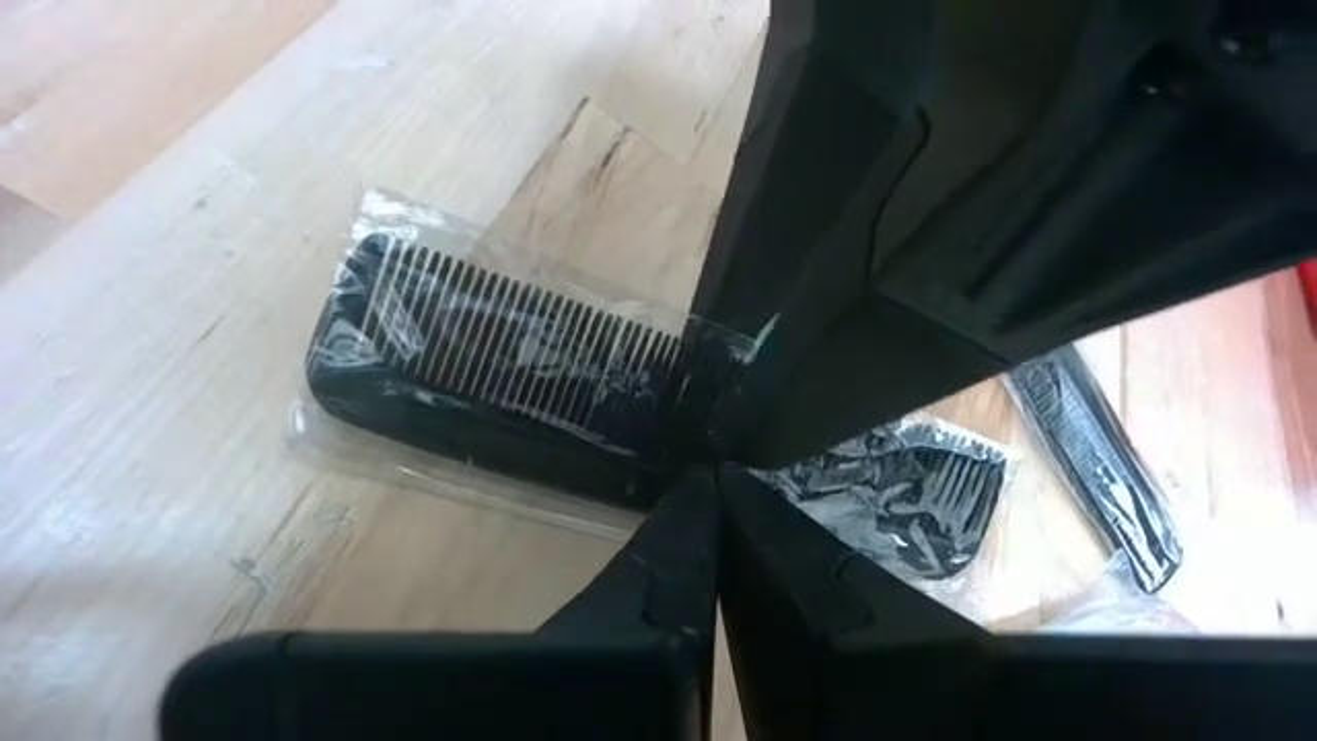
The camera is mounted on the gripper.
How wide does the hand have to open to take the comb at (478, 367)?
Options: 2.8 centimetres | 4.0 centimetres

2.8 centimetres

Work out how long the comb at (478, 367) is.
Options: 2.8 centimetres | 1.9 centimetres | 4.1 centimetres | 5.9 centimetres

5.9 centimetres

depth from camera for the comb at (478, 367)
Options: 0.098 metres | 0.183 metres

0.098 metres

